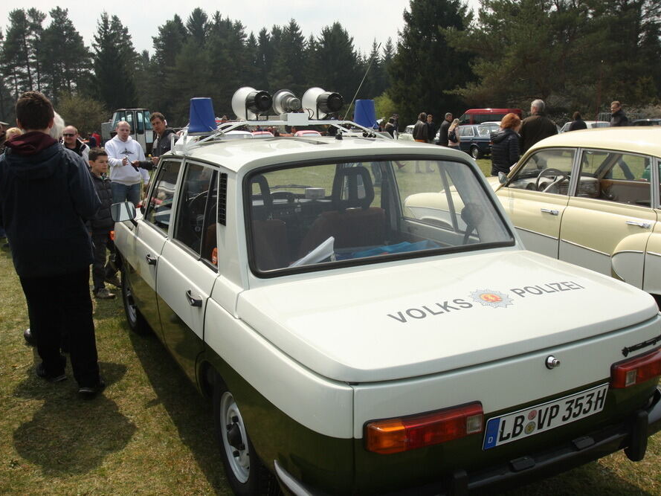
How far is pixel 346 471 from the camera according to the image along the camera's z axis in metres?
1.90

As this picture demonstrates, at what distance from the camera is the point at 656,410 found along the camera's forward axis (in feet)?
8.27

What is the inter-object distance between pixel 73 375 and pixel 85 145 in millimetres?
4382

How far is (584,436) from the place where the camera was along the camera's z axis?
2.32 m

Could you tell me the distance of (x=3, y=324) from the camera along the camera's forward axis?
550cm

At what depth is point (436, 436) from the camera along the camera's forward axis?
6.24ft

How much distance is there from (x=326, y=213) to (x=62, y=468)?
6.62 ft

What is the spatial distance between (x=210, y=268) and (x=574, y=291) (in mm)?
1706

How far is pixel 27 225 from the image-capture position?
11.7 ft

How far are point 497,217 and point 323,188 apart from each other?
1.03m

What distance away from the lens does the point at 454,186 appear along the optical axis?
3345 mm

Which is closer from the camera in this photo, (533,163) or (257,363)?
(257,363)

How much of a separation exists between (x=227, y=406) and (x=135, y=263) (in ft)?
6.14

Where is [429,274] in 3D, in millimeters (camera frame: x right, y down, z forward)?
(458, 124, 2653)

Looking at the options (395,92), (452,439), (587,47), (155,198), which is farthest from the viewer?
(395,92)

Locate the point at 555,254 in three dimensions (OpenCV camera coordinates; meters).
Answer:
(2.06, 0.06, 5.21)

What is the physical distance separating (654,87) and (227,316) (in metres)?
44.7

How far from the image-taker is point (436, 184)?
3340mm

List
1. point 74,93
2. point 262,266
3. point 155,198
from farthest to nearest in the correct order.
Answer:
point 74,93 → point 155,198 → point 262,266

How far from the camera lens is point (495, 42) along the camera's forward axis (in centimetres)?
3878

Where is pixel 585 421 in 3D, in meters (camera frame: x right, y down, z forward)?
(1.01, 0.69, 2.25)

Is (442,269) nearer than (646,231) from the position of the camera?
Yes

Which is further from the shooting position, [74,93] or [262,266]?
[74,93]
